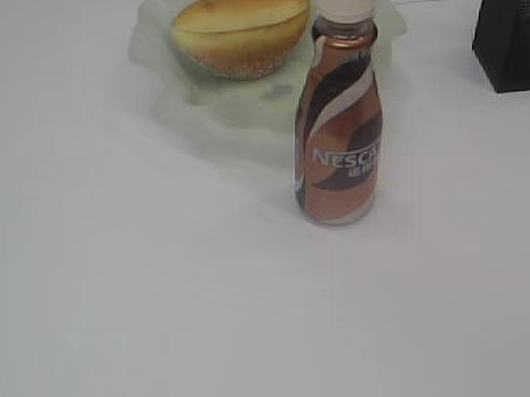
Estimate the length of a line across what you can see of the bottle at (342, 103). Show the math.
Actual span ≈ 5.0 cm
Edges: (299, 103), (379, 103)
Span in the image = 379 − 299 = 80 px
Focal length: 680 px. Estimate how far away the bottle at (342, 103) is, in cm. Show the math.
Depth = focal length × actual span ÷ span in the image = 680 × 5.0 ÷ 80 = 42.5 cm
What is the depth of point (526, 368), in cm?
41.0
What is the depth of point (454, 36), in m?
0.64
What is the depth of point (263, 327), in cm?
42.9
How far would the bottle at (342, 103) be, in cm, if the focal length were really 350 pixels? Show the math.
Depth = focal length × actual span ÷ span in the image = 350 × 5.0 ÷ 80 = 21.9 cm
